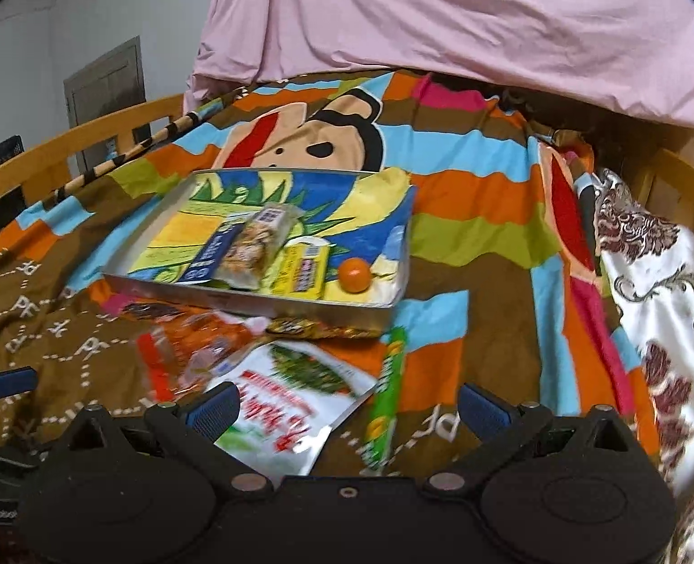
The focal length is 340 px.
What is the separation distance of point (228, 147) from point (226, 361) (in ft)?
1.42

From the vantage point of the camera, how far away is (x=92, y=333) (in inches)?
10.31

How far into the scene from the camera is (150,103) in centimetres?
64.9

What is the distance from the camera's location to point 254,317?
311mm

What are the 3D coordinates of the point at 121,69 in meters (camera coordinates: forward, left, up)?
(1.132, 1.099, 1.068)

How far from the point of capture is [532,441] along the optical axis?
0.07 m

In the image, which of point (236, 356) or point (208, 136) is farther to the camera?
point (208, 136)

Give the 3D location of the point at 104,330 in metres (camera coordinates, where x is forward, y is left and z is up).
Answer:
(0.269, 0.239, -0.044)

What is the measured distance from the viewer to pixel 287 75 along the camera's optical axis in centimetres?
70.3

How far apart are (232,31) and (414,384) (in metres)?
0.95

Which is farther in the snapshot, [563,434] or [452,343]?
[452,343]

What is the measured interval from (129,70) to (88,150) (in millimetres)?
703

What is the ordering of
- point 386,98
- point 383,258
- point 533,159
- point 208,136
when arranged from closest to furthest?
1. point 383,258
2. point 533,159
3. point 386,98
4. point 208,136

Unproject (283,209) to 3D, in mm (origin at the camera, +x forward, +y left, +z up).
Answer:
(402, 77, 89)

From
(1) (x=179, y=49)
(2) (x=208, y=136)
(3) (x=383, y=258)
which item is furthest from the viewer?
(1) (x=179, y=49)

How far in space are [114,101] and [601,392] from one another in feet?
6.63

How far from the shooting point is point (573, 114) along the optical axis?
51.9 cm

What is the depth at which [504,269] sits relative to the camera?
1.062ft

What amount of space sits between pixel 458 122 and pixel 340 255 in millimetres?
310

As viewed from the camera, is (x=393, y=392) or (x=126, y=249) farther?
(x=126, y=249)

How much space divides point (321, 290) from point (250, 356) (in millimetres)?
101

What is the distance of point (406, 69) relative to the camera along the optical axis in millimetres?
559

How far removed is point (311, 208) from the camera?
452mm
